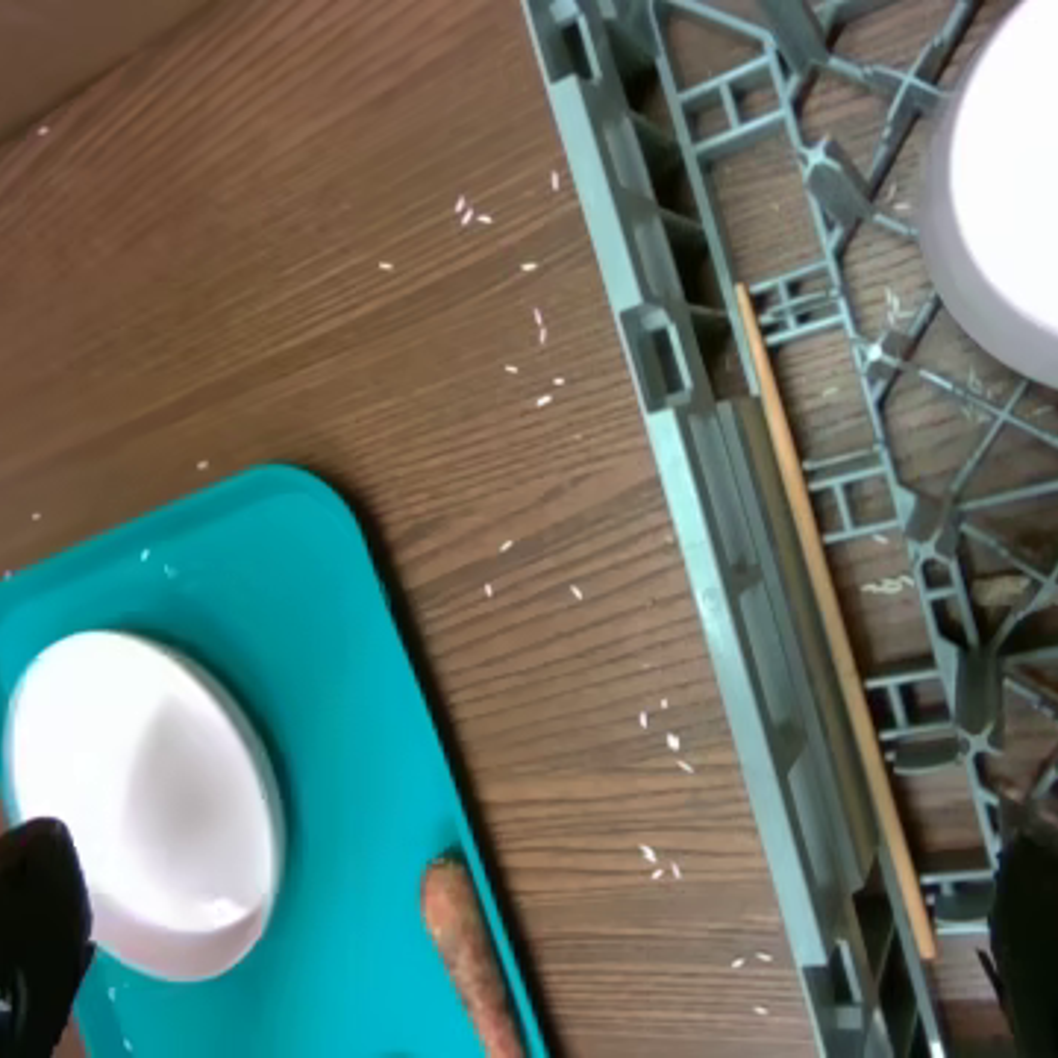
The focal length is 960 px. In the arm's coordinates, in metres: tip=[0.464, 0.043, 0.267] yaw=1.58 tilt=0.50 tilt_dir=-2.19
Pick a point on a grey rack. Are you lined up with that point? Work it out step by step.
Grey rack: pixel (650, 127)
Going straight down, the gripper lands at: (841, 528)
Gap right in the image: about -0.061 m
Gap up in the image: about 0.130 m
Image right, in the arm's axes = (cos(yaw), sin(yaw)) = (cos(1.58), sin(1.58)) = (-0.009, 1.000)
Image up, in the arm's axes = (-sin(yaw), cos(yaw)) = (-1.000, -0.009)
Move = gap right * image right + gap up * image up = -0.061 * (-0.009, 1.000) + 0.130 * (-1.000, -0.009) = (-0.129, -0.062) m
Goal = tip + move = (0.464, 0.043) + (-0.129, -0.062) = (0.335, -0.019) m
Length of the move = sqrt((-0.129)^2 + (-0.062)^2) = 0.143 m
Lined up (within 0.02 m)? 0.143 >= 0.02, so no
